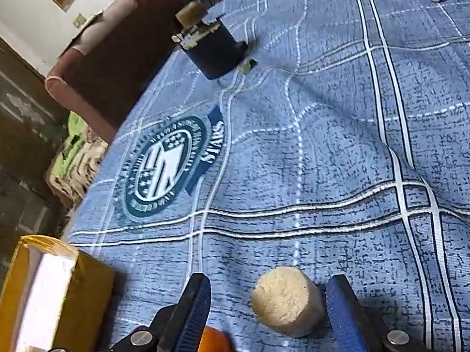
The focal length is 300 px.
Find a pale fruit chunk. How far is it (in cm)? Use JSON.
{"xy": [288, 307], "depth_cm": 11.9}
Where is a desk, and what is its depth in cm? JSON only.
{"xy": [451, 162], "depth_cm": 13.8}
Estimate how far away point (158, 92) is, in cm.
38.4
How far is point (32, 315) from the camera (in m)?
0.281
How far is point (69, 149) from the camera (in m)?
1.841
